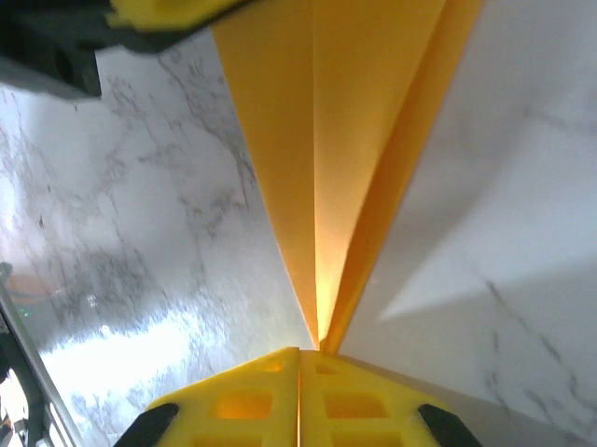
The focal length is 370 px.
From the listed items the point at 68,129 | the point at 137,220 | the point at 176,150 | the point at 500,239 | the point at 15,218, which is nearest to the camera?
the point at 500,239

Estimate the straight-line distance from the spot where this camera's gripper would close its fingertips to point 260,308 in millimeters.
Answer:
20

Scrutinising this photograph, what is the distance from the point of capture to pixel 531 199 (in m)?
0.058

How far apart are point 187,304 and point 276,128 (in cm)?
7.1

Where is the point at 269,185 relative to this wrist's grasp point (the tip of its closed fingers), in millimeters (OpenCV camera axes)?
(-8, -46, 1)

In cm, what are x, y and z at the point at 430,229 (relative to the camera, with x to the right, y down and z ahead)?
(2.5, 0.1, 6.9)

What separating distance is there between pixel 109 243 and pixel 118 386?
2.87 inches

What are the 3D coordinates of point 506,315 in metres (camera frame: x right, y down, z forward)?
(0.036, 0.015, 0.063)

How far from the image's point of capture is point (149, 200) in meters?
0.133

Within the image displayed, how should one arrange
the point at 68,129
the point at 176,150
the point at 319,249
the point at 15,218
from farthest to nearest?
1. the point at 15,218
2. the point at 68,129
3. the point at 176,150
4. the point at 319,249

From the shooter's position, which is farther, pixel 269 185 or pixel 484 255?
pixel 269 185

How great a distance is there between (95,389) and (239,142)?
17.8cm

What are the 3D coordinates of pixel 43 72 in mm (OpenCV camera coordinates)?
(-48, -29, 69)

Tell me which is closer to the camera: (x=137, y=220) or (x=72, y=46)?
(x=72, y=46)

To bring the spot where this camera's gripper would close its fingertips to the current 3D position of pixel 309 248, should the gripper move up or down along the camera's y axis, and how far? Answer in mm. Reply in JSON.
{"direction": "up", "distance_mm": 31}

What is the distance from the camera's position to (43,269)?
229mm

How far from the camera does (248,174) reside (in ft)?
0.323

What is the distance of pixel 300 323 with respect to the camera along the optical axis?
0.308ft

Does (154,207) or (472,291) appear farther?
(154,207)

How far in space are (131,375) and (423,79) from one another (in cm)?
16.8

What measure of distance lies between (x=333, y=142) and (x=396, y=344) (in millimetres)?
45

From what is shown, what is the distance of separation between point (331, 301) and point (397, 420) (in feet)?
0.103

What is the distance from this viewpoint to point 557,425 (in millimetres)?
60

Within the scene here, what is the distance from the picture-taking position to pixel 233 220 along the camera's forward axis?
0.105m

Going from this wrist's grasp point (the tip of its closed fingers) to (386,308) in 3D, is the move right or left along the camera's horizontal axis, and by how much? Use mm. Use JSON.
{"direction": "right", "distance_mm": 18}

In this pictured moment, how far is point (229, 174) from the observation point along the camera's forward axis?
0.338ft

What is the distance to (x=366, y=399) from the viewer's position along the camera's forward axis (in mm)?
71
